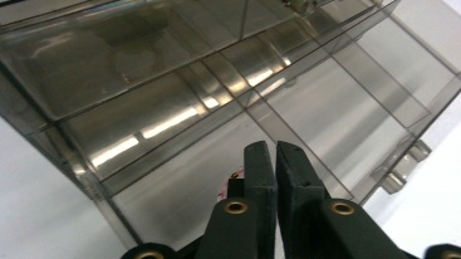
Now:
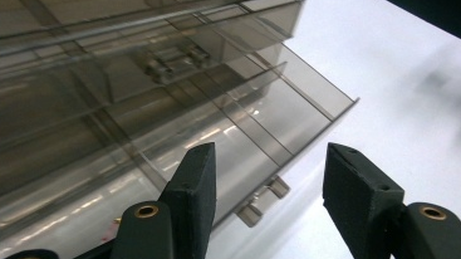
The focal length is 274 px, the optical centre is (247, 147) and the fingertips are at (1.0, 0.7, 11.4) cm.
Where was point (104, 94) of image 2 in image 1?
[237, 26]
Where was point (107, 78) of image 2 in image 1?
[246, 4]
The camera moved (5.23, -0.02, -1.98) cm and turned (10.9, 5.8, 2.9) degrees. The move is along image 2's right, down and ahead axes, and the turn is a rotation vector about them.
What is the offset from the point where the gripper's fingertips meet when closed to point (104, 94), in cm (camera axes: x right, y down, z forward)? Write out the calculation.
Same point in image 1: (237, 26)
Lens distortion: small
With the camera's turn undone = (237, 26) rotated by (-10.9, -5.8, -2.9) degrees = (206, 85)
Parallax in x = 206 − 104 = 102 px
Pixels from centre = 206 − 247 = -41 px
Depth = (focal length × move right − pixels from centre × move ahead) / parallax = (274 × 5.23 − (-41) × (-1.98)) / 102 = (1433.02 − 81.18) / 102 = 1351.84 / 102 = 13.3 cm
Right of the camera = (x − centre x) × depth / focal length = (104 − 247) × 13.3 / 274 = -6.9 cm
Down from the camera = (y − centre y) × depth / focal length = (94 − 147) × 13.3 / 274 = -2.6 cm
From the fingertips = (right, down, depth) − fingertips = (-6.9, -2.6, 13.3) − (1.0, 0.7, 11.4) = (-7.9, -3.3, 1.9) cm
If I closed now, would that point be between the fingertips? no
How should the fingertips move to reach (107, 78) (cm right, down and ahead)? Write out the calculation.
Same point in image 1: (246, 4)
Lens distortion: small
With the camera's turn undone = (246, 4) rotated by (-10.9, -5.8, -2.9) degrees = (214, 65)
Parallax in x = 214 − 107 = 107 px
Pixels from centre = 214 − 247 = -33 px
Depth = (focal length × move right − pixels from centre × move ahead) / parallax = (274 × 5.23 − (-33) × (-1.98)) / 107 = (1433.02 − 65.34) / 107 = 1367.68 / 107 = 12.8 cm
Right of the camera = (x − centre x) × depth / focal length = (107 − 247) × 12.8 / 274 = -6.5 cm
Down from the camera = (y − centre y) × depth / focal length = (78 − 147) × 12.8 / 274 = -3.2 cm
From the fingertips = (right, down, depth) − fingertips = (-6.5, -3.2, 12.8) − (1.0, 0.7, 11.4) = (-7.5, -3.9, 1.4) cm
If I closed now, would that point be between the fingertips? no
